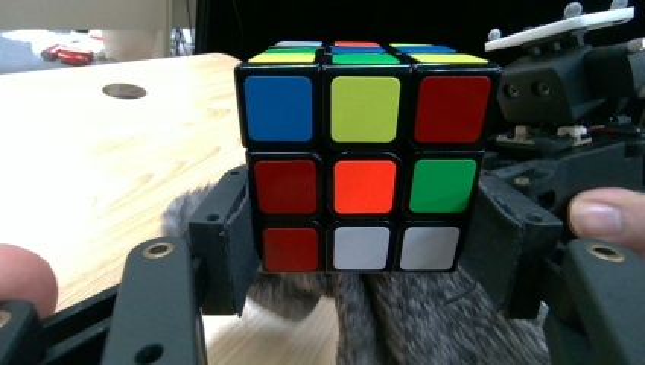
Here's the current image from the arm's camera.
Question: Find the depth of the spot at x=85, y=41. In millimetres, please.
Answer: I'd say 1970 millimetres.

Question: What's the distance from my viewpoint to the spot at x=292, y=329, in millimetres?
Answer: It's 219 millimetres away.

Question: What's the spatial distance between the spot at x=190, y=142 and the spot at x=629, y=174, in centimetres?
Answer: Estimated: 35.6 centimetres.

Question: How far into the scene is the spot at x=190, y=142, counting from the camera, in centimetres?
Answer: The depth is 36.2 centimetres.

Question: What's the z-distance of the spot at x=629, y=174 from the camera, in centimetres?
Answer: Maybe 13.3 centimetres.

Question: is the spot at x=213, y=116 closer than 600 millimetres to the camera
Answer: Yes

